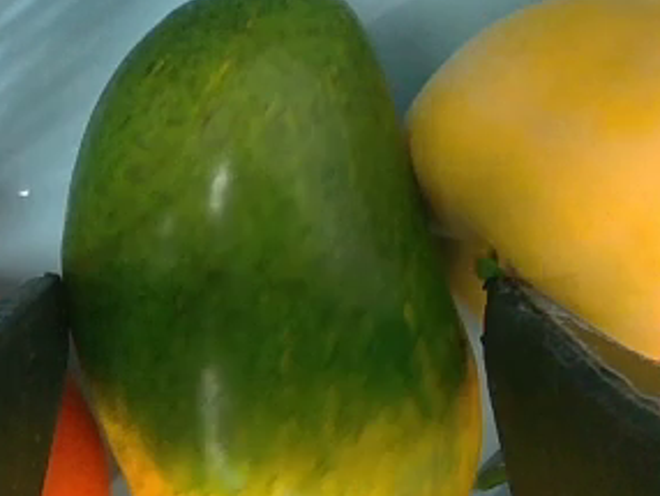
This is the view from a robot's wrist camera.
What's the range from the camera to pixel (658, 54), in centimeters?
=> 13.1
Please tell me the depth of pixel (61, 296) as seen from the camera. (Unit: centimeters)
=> 14.4
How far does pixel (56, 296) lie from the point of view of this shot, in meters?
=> 0.141
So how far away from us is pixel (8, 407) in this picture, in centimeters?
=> 11.7
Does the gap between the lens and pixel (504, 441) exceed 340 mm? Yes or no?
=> no
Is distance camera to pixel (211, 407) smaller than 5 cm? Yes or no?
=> no
